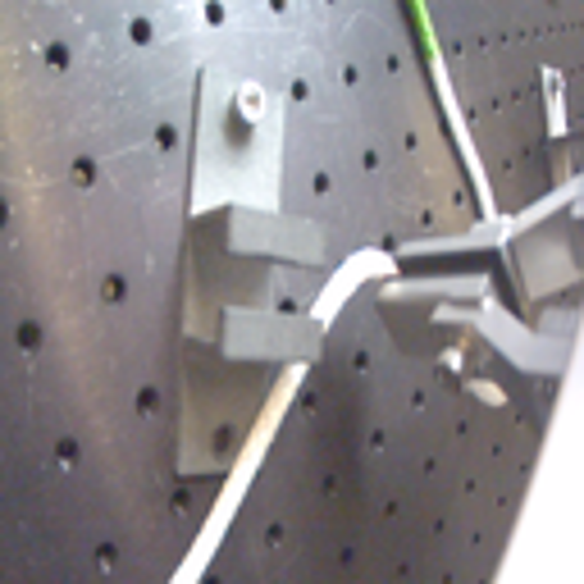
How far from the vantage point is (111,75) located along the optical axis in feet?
0.380

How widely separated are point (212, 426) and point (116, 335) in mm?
33

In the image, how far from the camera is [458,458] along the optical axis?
202 mm

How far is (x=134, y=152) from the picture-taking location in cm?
12.0

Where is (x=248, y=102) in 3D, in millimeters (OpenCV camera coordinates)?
(-14, -42, 134)

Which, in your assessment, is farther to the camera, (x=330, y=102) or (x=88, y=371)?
(x=330, y=102)

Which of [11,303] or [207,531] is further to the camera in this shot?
[207,531]

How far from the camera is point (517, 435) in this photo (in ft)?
0.769

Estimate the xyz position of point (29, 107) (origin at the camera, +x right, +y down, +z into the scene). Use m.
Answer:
(-0.066, -0.035, 0.104)

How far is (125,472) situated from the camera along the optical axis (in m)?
0.119

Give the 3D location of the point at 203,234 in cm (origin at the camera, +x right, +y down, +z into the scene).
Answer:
(-2.4, -1.2, 12.3)

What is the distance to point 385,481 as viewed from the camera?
17.5 centimetres

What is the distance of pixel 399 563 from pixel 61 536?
0.426 ft

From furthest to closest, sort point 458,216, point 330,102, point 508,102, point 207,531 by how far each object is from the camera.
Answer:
point 508,102
point 458,216
point 330,102
point 207,531

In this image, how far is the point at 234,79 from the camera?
13.4 centimetres

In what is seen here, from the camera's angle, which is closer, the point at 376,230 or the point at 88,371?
the point at 88,371

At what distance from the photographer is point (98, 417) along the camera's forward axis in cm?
11.5

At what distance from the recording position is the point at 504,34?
23.2cm

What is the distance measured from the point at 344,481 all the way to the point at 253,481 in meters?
0.037

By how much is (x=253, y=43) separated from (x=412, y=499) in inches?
5.59

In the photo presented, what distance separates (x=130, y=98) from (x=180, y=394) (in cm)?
6.1

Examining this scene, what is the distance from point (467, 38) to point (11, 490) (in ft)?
0.746

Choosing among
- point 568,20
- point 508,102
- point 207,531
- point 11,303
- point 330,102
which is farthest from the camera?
point 568,20
